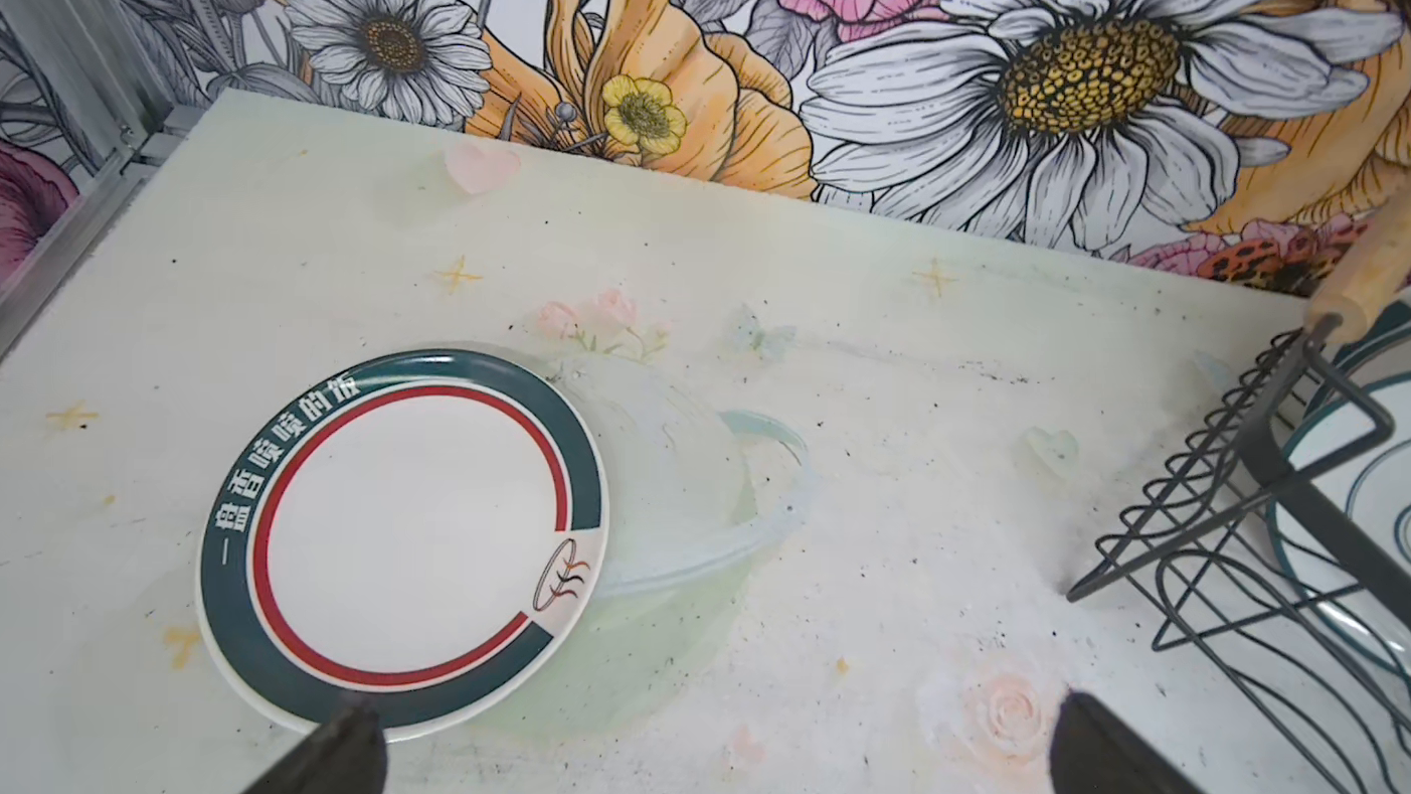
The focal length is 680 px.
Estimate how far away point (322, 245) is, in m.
0.423
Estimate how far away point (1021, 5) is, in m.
0.399
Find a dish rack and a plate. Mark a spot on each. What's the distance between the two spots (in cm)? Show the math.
Dish rack: pixel (1374, 738), depth ~ 35.9 cm
Plate: pixel (401, 553), depth ~ 32.7 cm
Difference in the image plane ~ 51.0 cm
Depth difference = 35.9 - 32.7 = 3.2 cm
Total distance = sqrt(difference in the image plane**2 + depth difference**2) = sqrt(51.0**2 + 3.2**2) = 51.1 cm
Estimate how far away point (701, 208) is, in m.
0.492
